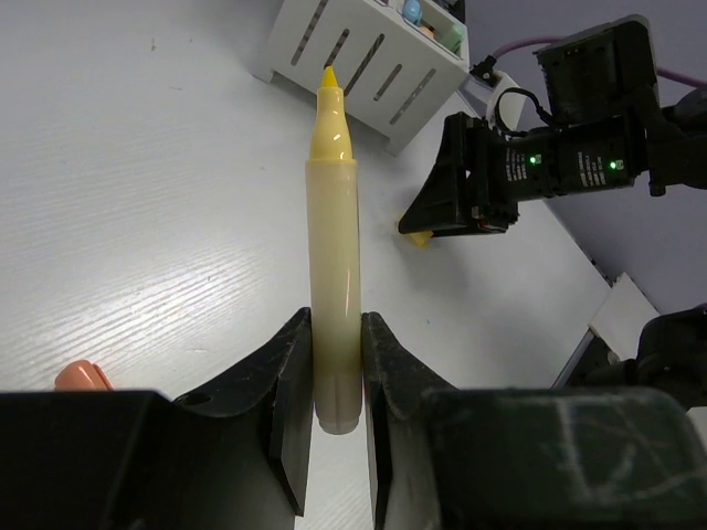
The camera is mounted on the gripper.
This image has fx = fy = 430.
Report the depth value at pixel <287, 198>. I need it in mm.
399 mm.
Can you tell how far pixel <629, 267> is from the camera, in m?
0.698 m.
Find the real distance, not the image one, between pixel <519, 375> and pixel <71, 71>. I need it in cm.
49.3 cm.
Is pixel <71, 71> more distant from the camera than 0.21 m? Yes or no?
Yes.
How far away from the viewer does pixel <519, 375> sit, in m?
0.449 m.
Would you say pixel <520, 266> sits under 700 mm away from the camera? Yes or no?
Yes.
